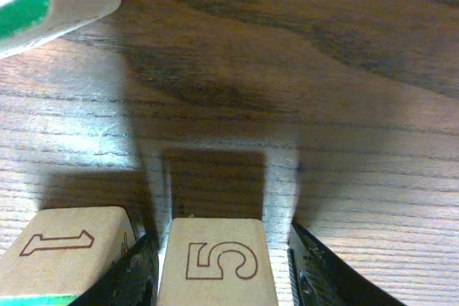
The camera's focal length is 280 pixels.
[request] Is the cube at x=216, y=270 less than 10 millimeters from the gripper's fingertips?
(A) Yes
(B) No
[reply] B
